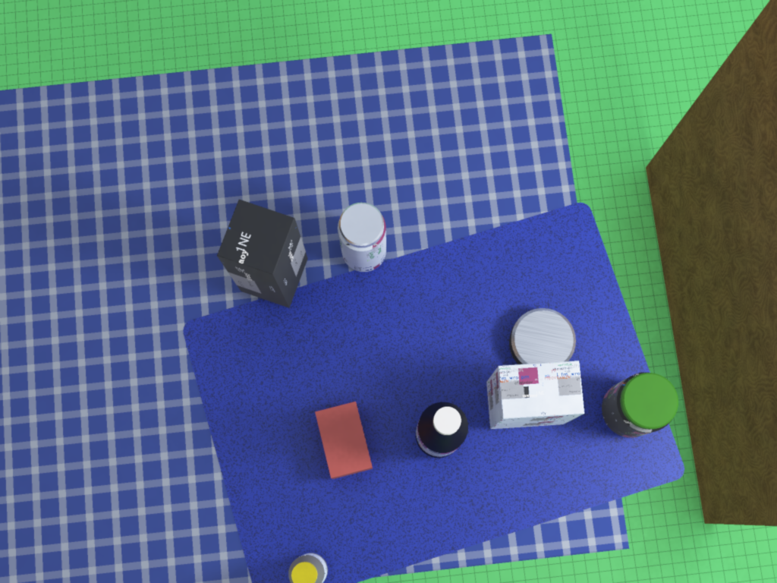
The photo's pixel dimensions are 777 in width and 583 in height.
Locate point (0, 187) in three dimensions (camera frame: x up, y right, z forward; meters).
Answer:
(0.144, -0.539, 1.479)

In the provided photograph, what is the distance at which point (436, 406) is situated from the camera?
4.143ft

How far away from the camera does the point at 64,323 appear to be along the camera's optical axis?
144.0 cm

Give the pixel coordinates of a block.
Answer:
(344, 440)

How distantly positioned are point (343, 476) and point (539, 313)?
0.34 meters

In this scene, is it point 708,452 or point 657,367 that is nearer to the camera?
point 708,452

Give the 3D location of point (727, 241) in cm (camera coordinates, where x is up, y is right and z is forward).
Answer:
(8.5, 57.3, 180.3)

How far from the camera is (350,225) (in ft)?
4.33

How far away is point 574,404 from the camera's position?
1.26 metres

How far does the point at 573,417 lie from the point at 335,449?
304 millimetres

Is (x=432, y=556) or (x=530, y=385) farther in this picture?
(x=432, y=556)

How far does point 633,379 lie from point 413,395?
0.29m

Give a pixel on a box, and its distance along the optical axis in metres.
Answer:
[263,253], 1.245 metres

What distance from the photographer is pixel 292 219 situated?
1253 millimetres

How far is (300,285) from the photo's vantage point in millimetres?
1450

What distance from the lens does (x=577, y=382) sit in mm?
1261

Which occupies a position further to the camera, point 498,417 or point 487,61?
point 487,61

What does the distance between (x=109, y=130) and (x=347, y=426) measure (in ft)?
1.77

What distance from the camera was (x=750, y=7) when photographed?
233.2 centimetres
